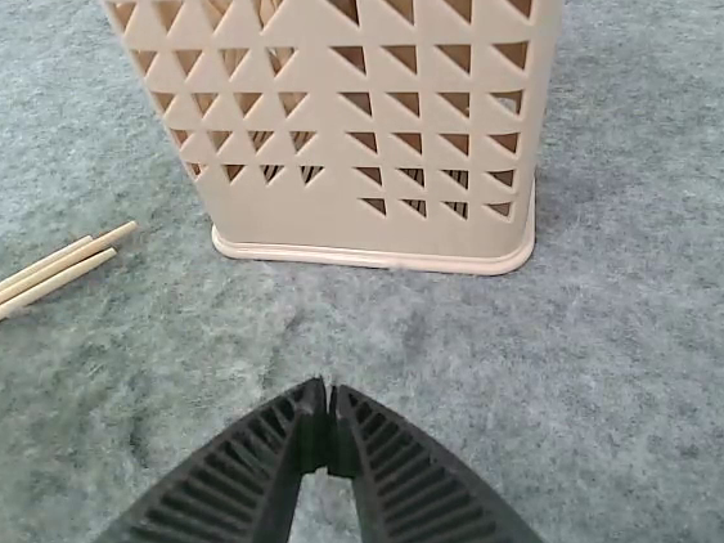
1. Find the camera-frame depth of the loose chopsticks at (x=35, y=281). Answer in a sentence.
That's 26.1 centimetres.
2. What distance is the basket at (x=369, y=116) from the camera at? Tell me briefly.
Somewhere near 19.0 centimetres.
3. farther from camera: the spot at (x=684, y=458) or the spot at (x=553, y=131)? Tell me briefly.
Looks like the spot at (x=553, y=131).
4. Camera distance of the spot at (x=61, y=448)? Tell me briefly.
20.9 centimetres.
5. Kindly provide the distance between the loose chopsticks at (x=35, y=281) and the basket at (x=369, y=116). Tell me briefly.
Estimated: 17.3 centimetres.
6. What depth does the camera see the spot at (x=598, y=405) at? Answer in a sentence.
It's about 19.3 centimetres away.
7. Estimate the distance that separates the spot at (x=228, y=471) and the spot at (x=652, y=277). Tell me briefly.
Looks like 18.6 centimetres.
